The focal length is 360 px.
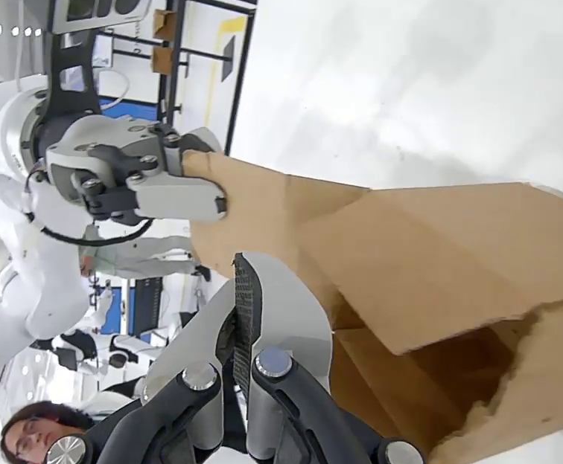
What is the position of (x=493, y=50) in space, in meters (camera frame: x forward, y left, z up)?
(0.207, -0.111, 0.096)

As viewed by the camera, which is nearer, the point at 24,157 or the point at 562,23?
the point at 562,23

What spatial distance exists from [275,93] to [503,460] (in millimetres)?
432

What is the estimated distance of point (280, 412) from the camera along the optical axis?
0.076 meters

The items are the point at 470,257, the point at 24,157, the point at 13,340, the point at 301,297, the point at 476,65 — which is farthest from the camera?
the point at 13,340

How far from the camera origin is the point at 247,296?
0.105 metres

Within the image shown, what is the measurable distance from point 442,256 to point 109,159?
172 millimetres

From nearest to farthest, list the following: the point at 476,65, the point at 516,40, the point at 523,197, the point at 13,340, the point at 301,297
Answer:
the point at 301,297, the point at 523,197, the point at 516,40, the point at 476,65, the point at 13,340

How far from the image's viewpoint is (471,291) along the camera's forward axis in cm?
11.2

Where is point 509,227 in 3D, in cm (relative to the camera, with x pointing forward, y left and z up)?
(13.9, -8.3, 0.1)

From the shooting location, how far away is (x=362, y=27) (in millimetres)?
316

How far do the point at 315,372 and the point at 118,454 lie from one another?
49mm

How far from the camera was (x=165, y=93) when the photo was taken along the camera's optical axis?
133.1 cm

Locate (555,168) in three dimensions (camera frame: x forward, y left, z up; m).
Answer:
(0.173, -0.124, 0.028)

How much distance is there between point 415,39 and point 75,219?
0.982 feet

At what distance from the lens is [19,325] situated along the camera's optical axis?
440 mm

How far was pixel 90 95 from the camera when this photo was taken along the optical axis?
25.6 cm

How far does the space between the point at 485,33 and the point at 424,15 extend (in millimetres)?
57

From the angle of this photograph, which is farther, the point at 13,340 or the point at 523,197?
the point at 13,340

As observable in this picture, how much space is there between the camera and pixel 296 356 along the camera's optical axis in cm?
8.8

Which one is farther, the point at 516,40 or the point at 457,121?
the point at 457,121

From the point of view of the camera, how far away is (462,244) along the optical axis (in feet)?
0.423

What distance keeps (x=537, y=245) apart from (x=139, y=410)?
135mm
